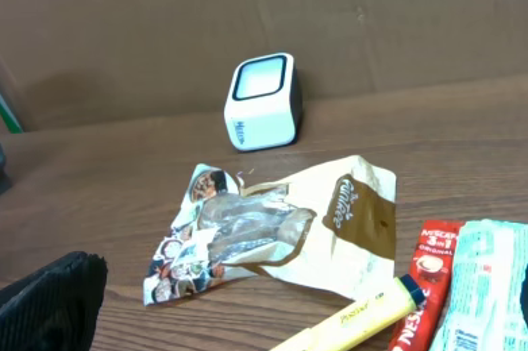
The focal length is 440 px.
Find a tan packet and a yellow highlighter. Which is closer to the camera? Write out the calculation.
Tan packet: pixel (301, 231), depth ≈ 34.8 cm
Yellow highlighter: pixel (338, 332), depth ≈ 27.3 cm
Comparison: 27.3 < 34.8
Closer to the camera: yellow highlighter
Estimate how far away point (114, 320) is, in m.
0.36
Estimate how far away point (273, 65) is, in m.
0.61
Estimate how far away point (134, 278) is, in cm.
40.5
